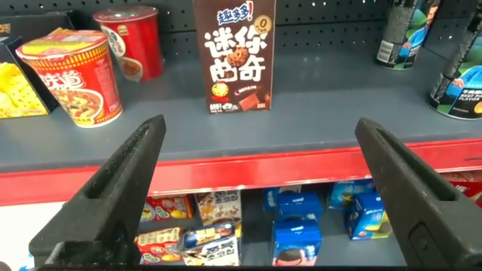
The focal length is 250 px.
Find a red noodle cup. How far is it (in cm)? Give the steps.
Pixel: (72, 76)
Edges: (52, 95), (109, 47)
Apparent size = √((109 - 52)² + (95 - 47)²) = 75 px
Physical size ≈ 8.7 cm
Depth = focal length × physical size / apparent size = 250 × 8.7 / 75 = 29.0 cm
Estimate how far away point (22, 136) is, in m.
0.32
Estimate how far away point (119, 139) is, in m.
0.31
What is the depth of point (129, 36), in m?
0.38
